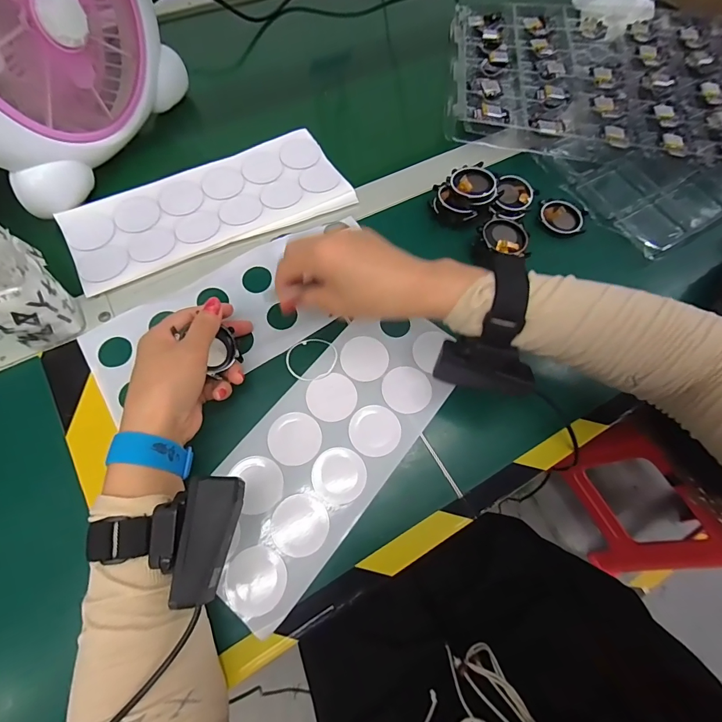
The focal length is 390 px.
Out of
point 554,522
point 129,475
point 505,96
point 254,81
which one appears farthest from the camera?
point 554,522

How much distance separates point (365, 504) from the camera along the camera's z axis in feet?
0.98

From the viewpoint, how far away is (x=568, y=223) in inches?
16.63

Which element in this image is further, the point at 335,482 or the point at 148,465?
the point at 335,482

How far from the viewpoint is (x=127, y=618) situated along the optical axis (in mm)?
212

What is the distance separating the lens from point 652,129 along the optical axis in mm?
450

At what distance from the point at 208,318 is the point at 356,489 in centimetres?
17.7

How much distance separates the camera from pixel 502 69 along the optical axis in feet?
1.61

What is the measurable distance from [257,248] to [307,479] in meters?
0.23

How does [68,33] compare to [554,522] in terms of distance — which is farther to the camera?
[554,522]

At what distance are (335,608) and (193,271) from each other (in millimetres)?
315

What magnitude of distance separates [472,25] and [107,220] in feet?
1.81

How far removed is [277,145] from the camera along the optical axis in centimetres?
43.9

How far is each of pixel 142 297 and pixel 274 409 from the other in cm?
16.8

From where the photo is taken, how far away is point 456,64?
0.48 m

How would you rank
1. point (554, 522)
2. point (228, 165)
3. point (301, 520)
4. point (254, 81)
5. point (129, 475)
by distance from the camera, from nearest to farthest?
point (129, 475), point (301, 520), point (228, 165), point (254, 81), point (554, 522)

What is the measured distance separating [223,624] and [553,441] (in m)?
0.28

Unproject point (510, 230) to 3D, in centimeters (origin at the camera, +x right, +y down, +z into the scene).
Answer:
(14.7, -12.9, 38.3)

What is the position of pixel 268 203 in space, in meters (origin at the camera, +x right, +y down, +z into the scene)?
(-0.097, -0.165, 0.406)

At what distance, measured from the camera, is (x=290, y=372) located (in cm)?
33.8

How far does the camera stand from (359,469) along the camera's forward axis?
31.1 centimetres

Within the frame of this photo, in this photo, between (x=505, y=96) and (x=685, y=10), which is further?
(x=685, y=10)

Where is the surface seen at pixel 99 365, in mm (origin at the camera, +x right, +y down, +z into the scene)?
(-225, 4, 334)
